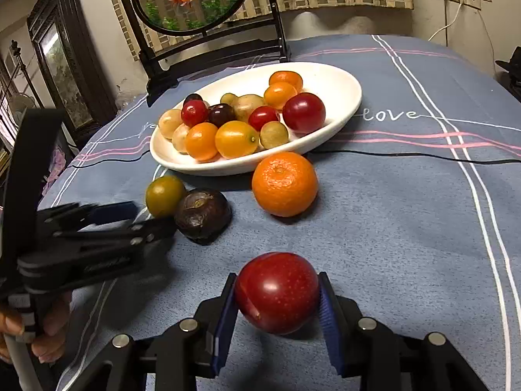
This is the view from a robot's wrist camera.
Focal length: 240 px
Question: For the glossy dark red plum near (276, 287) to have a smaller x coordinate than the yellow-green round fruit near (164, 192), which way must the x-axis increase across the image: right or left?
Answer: left

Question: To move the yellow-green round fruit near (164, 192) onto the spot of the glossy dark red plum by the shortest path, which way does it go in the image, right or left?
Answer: right

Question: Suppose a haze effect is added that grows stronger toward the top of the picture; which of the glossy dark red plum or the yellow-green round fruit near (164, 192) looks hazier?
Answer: the yellow-green round fruit

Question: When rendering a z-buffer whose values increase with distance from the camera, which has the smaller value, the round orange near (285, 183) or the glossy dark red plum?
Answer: the glossy dark red plum

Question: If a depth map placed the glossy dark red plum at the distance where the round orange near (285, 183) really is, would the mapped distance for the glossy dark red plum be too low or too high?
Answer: too high

